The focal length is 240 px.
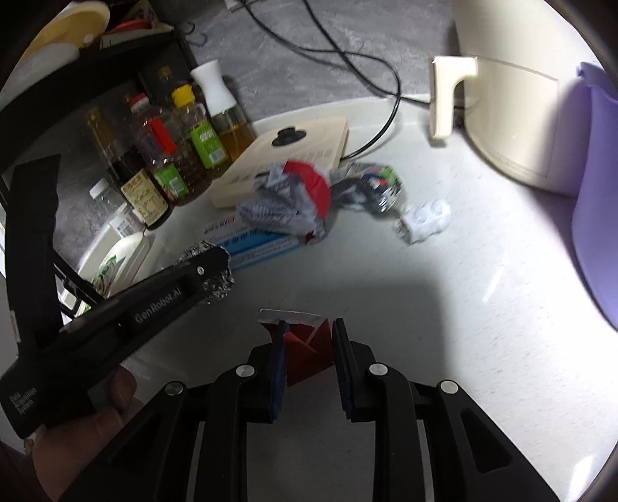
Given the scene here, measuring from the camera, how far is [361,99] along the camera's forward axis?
0.335m

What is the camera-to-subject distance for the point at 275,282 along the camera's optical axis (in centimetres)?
19.3

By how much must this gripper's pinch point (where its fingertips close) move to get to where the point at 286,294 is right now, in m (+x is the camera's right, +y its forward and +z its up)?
(-0.019, 0.053, 0.013)

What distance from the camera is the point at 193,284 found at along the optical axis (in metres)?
0.099

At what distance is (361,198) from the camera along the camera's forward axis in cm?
19.6

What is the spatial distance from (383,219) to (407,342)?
0.114m

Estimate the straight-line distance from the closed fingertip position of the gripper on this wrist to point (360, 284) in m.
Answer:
0.058

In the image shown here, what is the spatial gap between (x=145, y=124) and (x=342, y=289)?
1.251 feet

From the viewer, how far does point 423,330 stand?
0.433 feet

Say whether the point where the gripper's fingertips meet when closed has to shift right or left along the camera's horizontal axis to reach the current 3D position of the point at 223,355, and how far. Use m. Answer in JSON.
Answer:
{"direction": "left", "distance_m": 0.065}

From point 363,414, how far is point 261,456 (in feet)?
0.301

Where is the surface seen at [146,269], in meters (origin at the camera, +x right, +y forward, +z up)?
(-0.229, 0.279, -0.007)

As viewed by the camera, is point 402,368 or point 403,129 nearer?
point 402,368

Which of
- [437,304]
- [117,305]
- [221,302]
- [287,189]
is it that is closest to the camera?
[117,305]

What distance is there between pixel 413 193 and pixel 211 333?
228 millimetres

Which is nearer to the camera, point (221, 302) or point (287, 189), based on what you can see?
point (287, 189)

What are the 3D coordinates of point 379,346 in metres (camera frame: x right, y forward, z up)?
(0.043, 0.136, -0.050)

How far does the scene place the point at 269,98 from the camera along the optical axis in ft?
1.202

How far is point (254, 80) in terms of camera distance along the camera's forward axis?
0.336m

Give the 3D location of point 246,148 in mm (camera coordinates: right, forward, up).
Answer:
(-116, 392, 217)

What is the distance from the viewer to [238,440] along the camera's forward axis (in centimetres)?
4.7

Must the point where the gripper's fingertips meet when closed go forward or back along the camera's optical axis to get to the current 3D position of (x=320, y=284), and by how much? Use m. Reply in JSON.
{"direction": "forward", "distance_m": 0.050}

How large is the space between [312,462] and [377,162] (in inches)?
12.08

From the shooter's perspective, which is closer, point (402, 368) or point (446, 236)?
point (402, 368)

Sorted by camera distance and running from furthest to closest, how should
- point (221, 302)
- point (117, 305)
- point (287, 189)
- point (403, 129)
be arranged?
point (403, 129) → point (221, 302) → point (287, 189) → point (117, 305)

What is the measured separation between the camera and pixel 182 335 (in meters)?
0.185

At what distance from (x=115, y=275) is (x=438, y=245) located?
42.0cm
